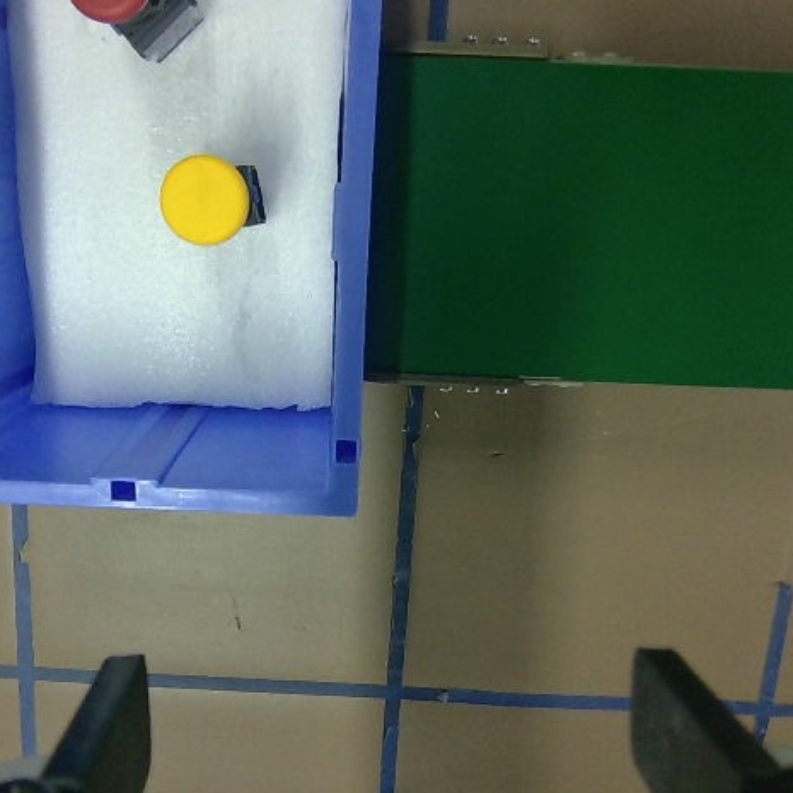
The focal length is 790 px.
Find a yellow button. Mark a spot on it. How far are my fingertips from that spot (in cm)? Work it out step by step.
Where the fingertips would meet: pixel (383, 670), depth: about 16.0 cm
Yellow button: pixel (205, 195), depth: about 33.9 cm
Ahead = object depth - fingertip depth = 33.9 - 16.0 = 17.9 cm
Right of the fingertips: about -6.2 cm
Down from the fingertips: about -14.0 cm
Total distance = sqrt(ahead^2 + right^2 + down^2) = sqrt(17.9^2 + (-6.2)^2 + (-14.0)^2) = 23.6 cm
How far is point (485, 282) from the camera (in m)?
0.383
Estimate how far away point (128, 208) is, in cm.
41.7
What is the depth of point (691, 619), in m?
0.498
